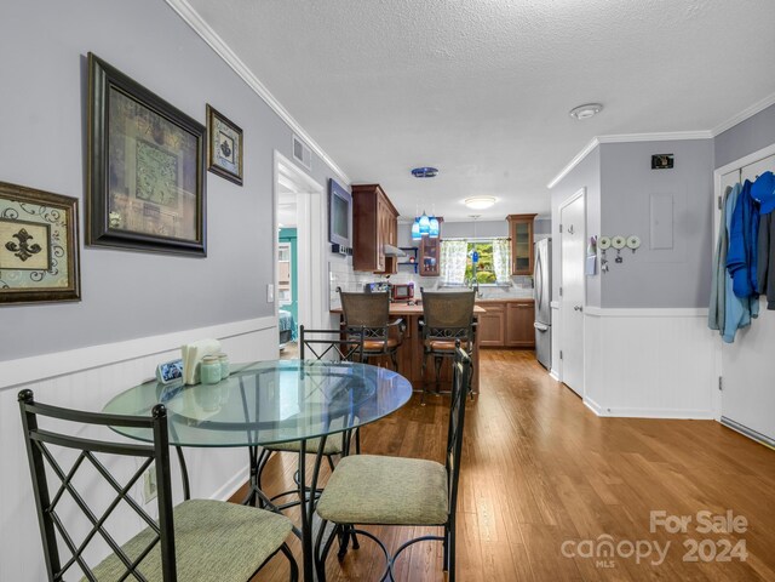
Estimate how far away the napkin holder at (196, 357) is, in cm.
147.2
